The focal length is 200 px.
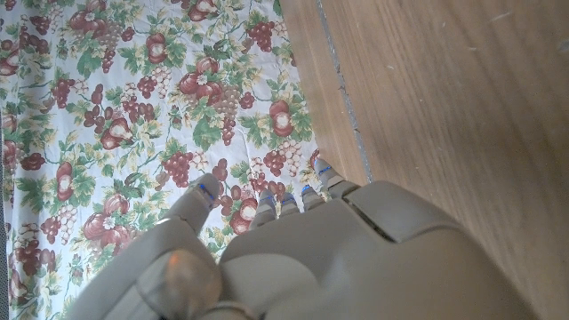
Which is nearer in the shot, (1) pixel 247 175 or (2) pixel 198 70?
(1) pixel 247 175

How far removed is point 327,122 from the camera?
0.384 meters

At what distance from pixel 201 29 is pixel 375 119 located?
599 millimetres

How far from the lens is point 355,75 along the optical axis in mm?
232

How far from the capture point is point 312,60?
1.269 feet

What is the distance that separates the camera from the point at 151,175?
52.2 cm

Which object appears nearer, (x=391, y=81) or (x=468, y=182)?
(x=468, y=182)

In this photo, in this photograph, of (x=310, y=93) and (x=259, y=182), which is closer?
(x=310, y=93)

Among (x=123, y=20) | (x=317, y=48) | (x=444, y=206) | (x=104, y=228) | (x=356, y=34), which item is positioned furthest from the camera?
(x=123, y=20)

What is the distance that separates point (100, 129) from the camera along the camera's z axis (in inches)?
21.70

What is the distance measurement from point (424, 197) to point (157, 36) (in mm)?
747

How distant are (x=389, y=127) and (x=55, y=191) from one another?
0.781 metres

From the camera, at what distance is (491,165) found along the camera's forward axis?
0.107m

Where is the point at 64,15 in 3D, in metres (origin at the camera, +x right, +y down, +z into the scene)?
(-0.668, -0.425, 0.620)

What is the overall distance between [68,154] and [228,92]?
1.498 feet

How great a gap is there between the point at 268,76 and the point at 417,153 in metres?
0.477

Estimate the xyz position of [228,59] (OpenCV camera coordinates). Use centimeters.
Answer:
(-14.6, -27.8, 57.0)

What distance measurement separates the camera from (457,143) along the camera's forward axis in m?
0.124

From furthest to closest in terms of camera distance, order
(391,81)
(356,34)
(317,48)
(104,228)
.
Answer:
(104,228), (317,48), (356,34), (391,81)

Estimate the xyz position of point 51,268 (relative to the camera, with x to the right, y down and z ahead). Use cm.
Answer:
(-56.6, 23.7, 49.4)

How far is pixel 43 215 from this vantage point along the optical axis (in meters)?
0.519

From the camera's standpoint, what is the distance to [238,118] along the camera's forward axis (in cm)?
54.2

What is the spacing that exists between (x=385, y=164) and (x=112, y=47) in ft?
2.581
